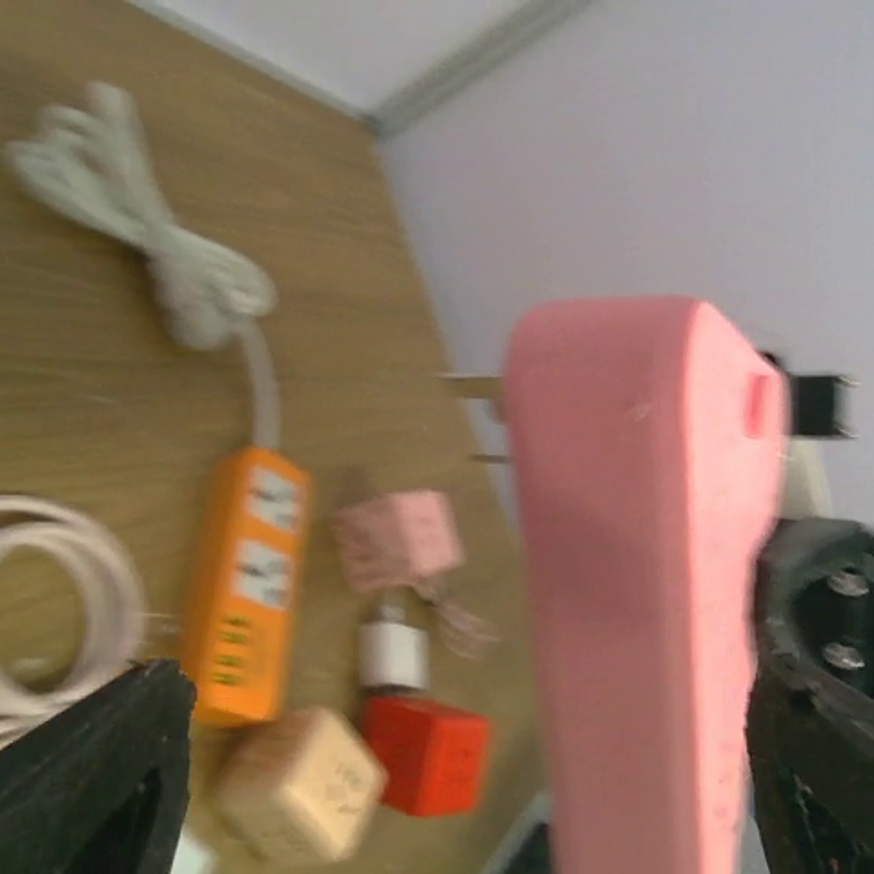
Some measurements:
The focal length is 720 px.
Operator: The orange power strip: how far in front of the fingers, along the direction the hand points? Roughly is fine. Tell me briefly.
Robot: 245 millimetres ahead.
Operator: Looking down from my wrist, is the orange power strip off to my left? Reply YES or NO.
Robot: YES
